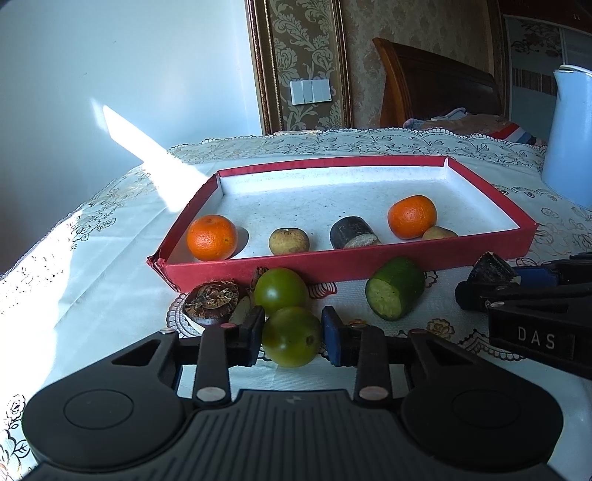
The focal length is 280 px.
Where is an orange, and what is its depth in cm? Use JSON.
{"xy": [212, 238], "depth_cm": 21.1}
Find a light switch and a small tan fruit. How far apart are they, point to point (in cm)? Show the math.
Light switch: pixel (310, 93), depth ≈ 88.9 cm
Small tan fruit: pixel (289, 241), depth ≈ 20.5 cm
Difference across the image ≈ 55.3 cm
Depth difference = 88.9 − 20.5 = 68.4 cm
Total distance = √(difference across the image² + depth difference²) = √(55.3² + 68.4²) = 88.0 cm
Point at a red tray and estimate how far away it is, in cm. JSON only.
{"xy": [370, 261], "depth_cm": 18.1}
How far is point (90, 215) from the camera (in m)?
0.377
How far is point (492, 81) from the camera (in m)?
1.681
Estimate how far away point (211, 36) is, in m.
0.675
